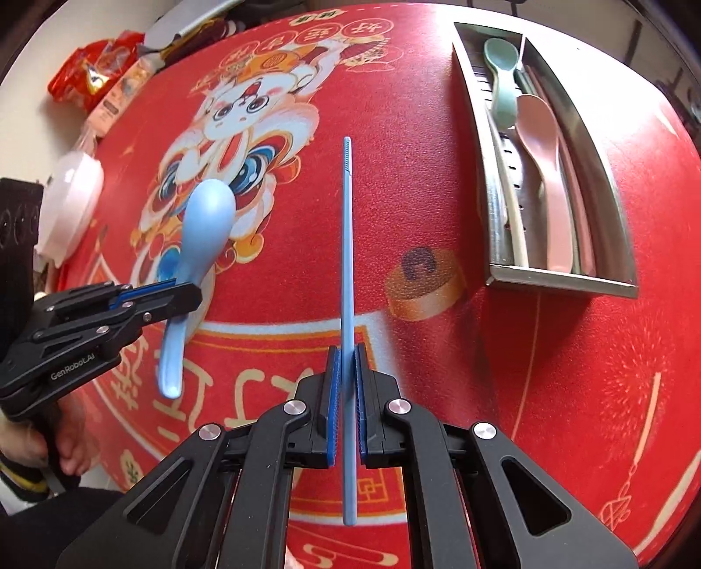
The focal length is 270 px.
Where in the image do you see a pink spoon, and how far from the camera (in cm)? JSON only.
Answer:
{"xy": [543, 153], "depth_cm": 13.2}

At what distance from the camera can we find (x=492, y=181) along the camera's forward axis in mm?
111

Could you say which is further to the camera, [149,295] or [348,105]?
[348,105]

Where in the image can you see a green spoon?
[502,66]

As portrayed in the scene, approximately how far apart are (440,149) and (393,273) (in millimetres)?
100

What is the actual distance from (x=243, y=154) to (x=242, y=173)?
2.4 centimetres

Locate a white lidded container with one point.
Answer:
(70,197)

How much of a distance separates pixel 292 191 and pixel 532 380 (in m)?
0.202

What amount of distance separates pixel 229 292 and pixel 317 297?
0.068 m

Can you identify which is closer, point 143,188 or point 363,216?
point 363,216

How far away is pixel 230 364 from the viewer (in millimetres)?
168

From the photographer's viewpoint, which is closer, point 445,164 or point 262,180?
point 445,164

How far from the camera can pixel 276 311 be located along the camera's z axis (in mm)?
168

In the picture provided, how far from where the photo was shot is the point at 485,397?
12.7 centimetres

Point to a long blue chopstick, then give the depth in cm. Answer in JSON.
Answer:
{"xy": [347, 245], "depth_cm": 13.9}

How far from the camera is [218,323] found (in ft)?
0.581

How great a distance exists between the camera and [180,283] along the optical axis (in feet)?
0.496

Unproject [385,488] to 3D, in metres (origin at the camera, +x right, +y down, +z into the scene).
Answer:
(0.023, 0.116, 0.127)

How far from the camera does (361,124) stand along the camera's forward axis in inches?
7.36

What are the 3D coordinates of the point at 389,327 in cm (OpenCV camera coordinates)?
(2.5, 2.0, 14.9)

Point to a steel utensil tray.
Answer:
(610, 184)

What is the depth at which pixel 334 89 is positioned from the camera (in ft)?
0.677
